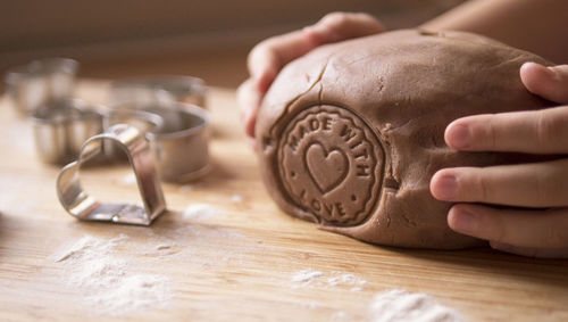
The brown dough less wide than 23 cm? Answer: Yes.
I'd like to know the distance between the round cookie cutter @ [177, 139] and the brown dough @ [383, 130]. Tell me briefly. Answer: approx 13.8 cm
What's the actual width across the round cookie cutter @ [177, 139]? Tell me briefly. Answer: About 4.6 cm, judging by the image.
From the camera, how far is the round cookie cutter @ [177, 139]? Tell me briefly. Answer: 48.5 cm, roughly.
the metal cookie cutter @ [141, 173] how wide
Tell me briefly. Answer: Approximately 4.9 cm.
